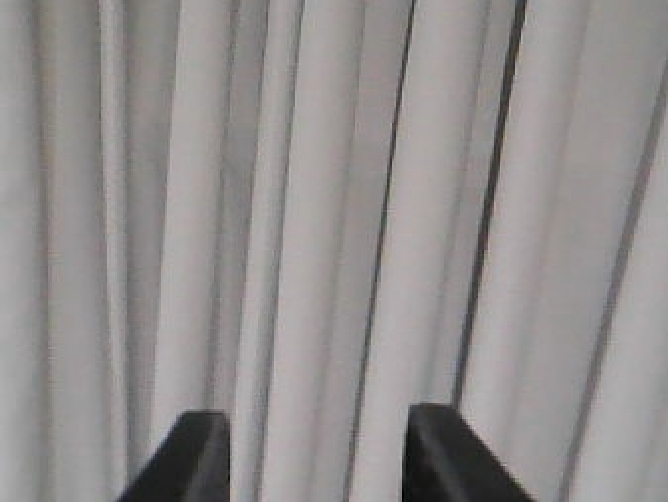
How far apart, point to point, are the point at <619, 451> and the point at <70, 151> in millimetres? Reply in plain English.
The point at <619, 451> and the point at <70, 151> are 685 mm apart.
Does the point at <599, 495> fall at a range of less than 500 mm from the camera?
No
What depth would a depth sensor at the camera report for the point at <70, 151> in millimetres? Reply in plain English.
From the viewpoint of this photo, the point at <70, 151> is 1048 mm away.
